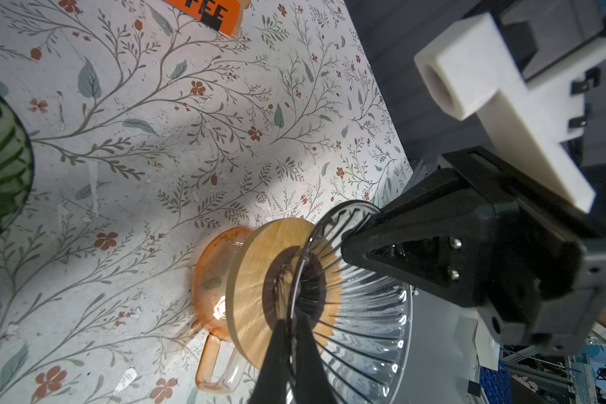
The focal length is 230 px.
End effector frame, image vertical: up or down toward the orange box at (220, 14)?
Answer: Up.
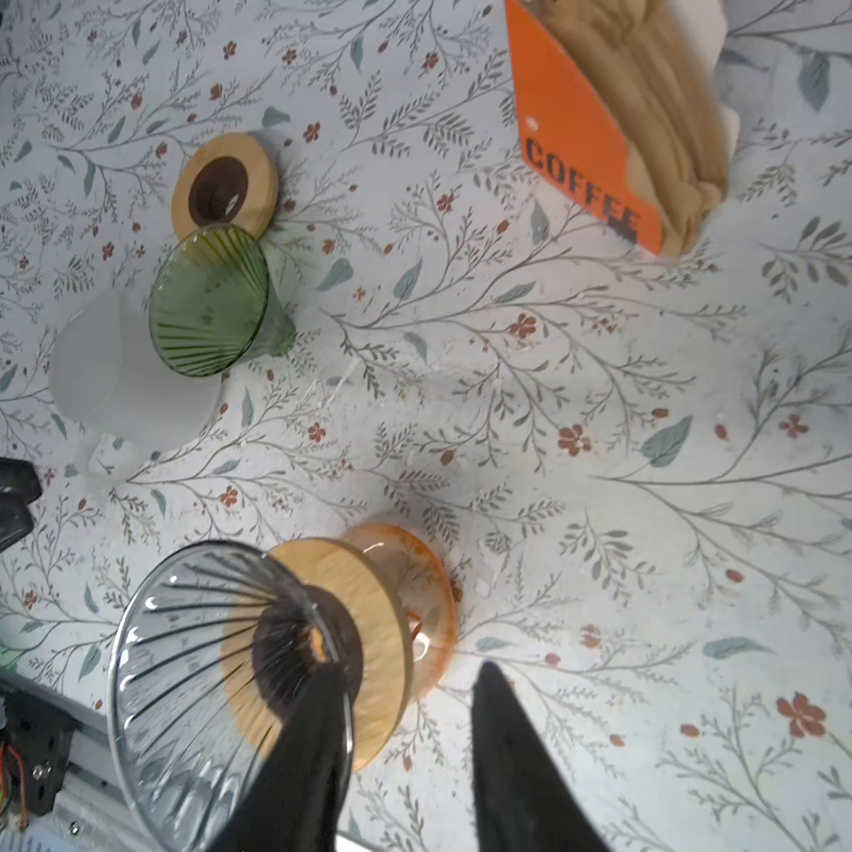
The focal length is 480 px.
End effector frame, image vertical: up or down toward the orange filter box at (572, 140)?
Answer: Up.
